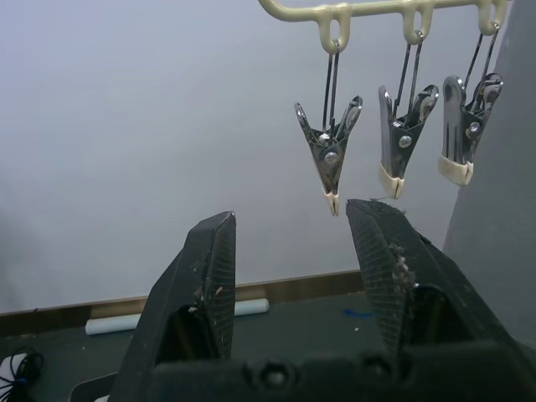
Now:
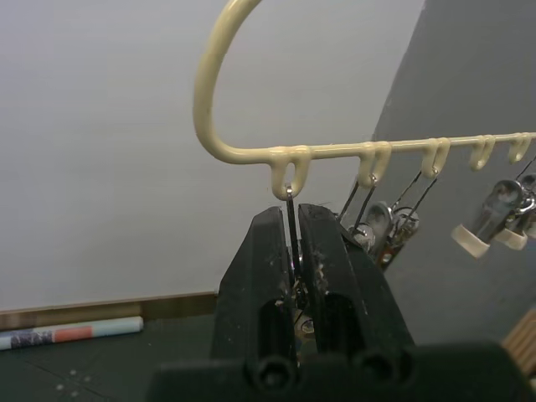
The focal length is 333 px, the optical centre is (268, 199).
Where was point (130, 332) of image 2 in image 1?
[258, 313]
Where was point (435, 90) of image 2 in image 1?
out of view
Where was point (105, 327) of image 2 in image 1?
[237, 307]
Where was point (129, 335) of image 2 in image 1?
[257, 315]
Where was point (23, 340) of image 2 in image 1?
hidden
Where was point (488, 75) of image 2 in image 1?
out of view
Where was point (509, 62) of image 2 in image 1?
out of view
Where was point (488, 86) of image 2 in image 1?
out of view
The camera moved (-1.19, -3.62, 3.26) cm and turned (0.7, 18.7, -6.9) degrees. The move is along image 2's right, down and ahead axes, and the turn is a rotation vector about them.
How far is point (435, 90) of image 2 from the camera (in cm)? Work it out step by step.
Match in image 1: out of view, so can't triangulate
Depth by eye ≈ 77.9 cm
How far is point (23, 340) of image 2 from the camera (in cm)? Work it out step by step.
Match in image 1: hidden, so can't triangulate
Depth by eye ≈ 82.4 cm
